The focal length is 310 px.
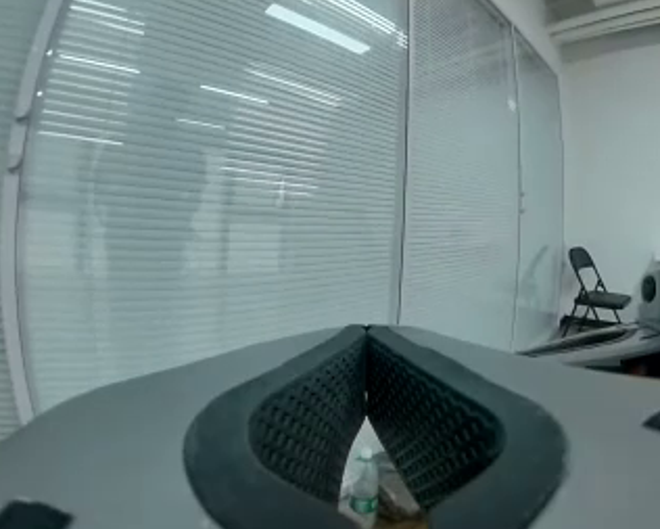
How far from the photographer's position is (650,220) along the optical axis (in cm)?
196.9

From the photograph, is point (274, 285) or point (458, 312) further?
point (458, 312)

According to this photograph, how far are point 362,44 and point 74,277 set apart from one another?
1055 mm

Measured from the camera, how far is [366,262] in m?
1.057

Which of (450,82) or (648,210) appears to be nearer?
(450,82)

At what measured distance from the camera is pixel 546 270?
7.095 feet

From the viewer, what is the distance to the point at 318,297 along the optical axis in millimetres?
974

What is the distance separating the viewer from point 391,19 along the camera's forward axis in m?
0.931

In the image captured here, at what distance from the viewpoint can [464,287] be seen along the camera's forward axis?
56.46 inches

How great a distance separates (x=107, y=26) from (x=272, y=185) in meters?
0.560

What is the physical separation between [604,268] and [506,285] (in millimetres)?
1545

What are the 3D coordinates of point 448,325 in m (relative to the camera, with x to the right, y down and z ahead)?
(0.519, 0.287, 1.392)

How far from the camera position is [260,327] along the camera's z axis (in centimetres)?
88.1

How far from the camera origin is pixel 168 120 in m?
0.636

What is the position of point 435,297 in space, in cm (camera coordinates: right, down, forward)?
(43.4, 15.1, 130.1)

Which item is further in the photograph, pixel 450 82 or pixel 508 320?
pixel 508 320

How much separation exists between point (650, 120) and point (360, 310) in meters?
3.115

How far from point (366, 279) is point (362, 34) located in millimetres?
847

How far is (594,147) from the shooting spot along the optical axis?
220.5 centimetres

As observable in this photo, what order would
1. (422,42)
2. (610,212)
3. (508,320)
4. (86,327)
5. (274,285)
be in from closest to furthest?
(86,327), (274,285), (422,42), (508,320), (610,212)

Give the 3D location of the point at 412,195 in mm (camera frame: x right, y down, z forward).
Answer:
(308, -250, 1130)

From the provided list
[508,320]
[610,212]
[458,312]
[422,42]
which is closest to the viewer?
[422,42]

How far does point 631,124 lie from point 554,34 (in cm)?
114.9
